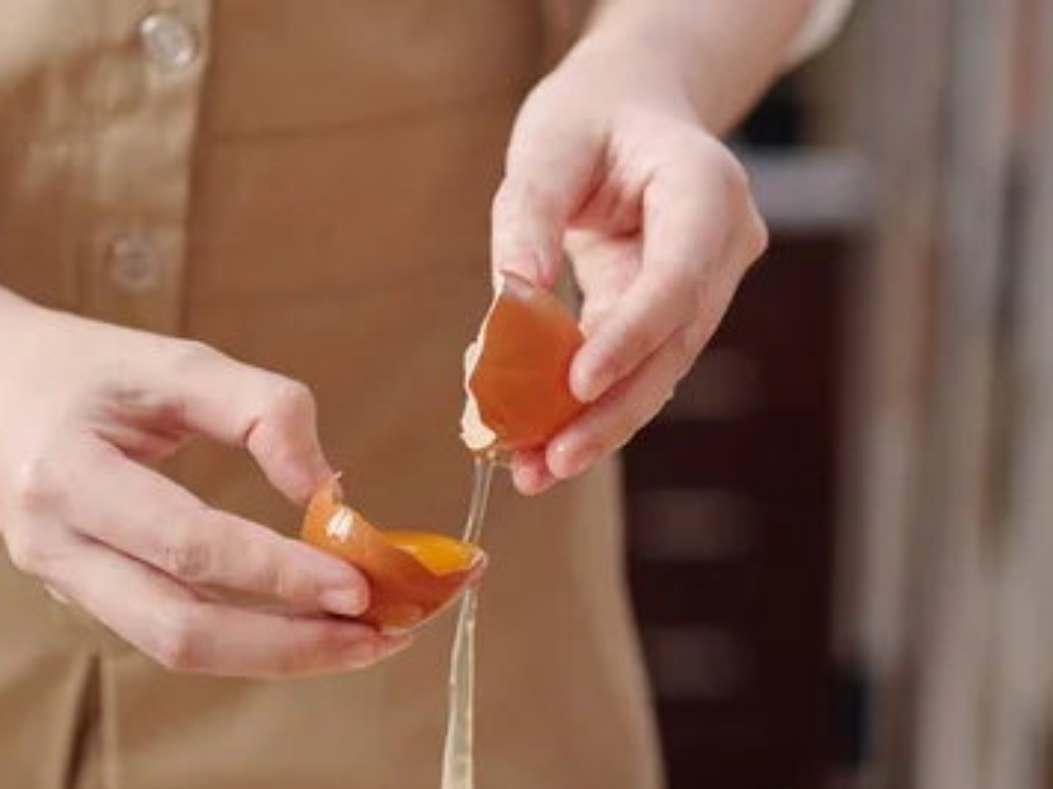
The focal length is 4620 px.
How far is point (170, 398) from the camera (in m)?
1.346
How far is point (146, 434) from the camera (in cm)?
136.4
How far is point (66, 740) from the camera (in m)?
1.582
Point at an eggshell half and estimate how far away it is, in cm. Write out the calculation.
Pixel: (393, 562)
Edge pixels: (307, 514), (455, 597)
Size in the image = √((455 - 307)² + (597 - 514)²) = 170 px
True size ≈ 4.9 cm
Distance from the camera = focal length · true size / size in the image = 4620 · 4.9 / 170 = 133.2 cm
